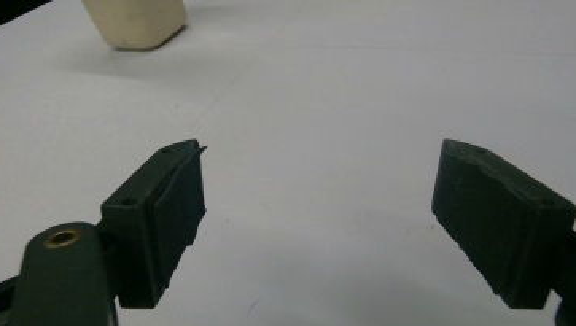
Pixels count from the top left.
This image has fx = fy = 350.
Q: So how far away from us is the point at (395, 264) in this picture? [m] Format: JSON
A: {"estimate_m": 0.155}
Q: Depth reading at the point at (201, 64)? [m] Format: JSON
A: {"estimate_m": 0.329}
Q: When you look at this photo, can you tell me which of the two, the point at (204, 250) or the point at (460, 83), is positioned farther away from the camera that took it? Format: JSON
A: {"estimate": "point at (460, 83)"}
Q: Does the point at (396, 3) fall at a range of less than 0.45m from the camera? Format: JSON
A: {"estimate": true}
